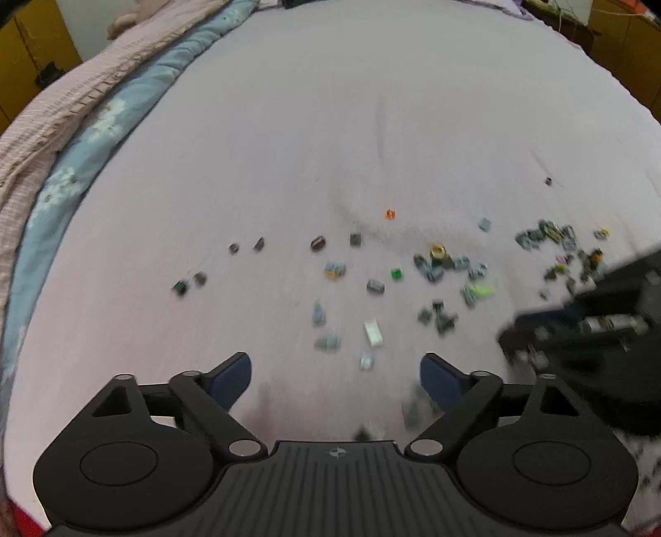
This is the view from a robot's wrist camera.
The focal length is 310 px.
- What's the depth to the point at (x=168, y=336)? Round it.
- About 21 cm from the camera.
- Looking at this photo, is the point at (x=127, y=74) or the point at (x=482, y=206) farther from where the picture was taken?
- The point at (x=127, y=74).
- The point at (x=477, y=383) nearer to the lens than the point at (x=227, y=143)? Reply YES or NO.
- YES
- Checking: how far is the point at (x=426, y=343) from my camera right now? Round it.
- Roughly 19 cm from the viewpoint.
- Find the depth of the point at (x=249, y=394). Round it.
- It's about 18 cm away.
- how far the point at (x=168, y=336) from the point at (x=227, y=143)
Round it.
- That's roughly 24 cm.
